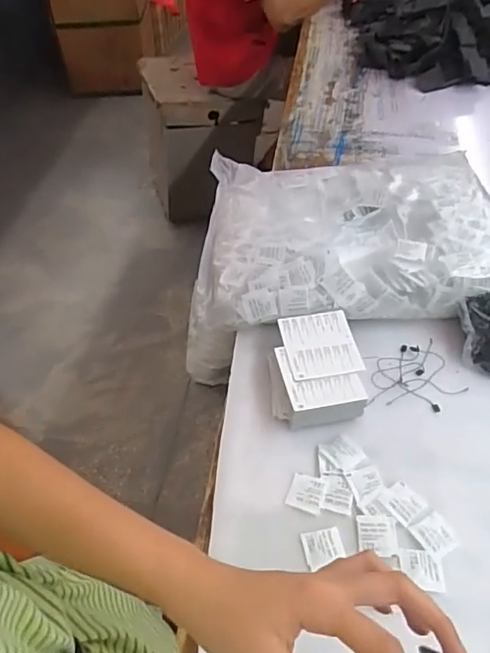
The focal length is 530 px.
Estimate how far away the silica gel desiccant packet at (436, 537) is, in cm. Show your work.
Opposite edges: (422, 519), (447, 554)
Physical size ≈ 4.5 cm
Size in pixels = √((447 - 422)² + (554 - 519)²) = 43 px
Distance = focal length · physical size / size in pixels = 530 · 4.5 / 43 = 55.5 cm
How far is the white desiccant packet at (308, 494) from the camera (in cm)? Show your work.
Opposite edges: (289, 488), (323, 498)
Physical size ≈ 4.0 cm
Size in pixels = √((323 - 289)² + (498 - 488)²) = 35 px
Distance = focal length · physical size / size in pixels = 530 · 4.0 / 35 = 60.6 cm
